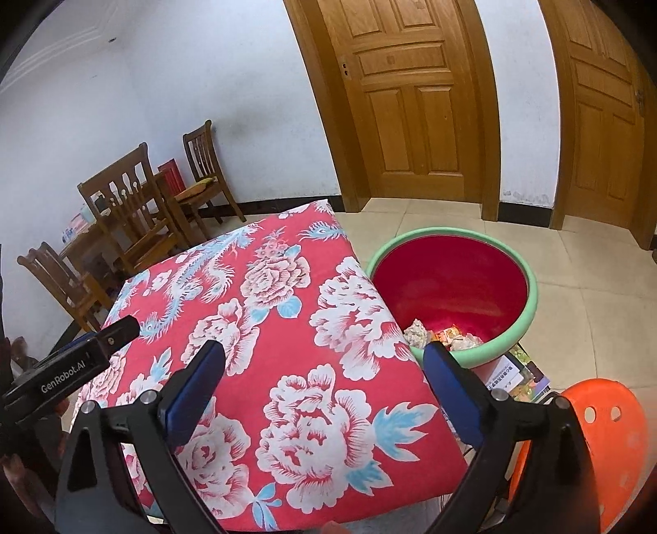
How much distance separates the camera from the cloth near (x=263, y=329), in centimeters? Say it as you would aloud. thirty centimetres
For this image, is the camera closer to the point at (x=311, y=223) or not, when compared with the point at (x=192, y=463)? no
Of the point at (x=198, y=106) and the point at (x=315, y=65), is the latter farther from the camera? no
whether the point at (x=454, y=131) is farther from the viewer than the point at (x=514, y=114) yes
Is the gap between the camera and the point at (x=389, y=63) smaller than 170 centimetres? yes
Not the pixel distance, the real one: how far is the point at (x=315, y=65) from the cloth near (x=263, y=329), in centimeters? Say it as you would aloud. one hundred forty-three centimetres
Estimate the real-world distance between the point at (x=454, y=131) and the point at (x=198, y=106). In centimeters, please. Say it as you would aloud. one hundred eighty-eight centimetres
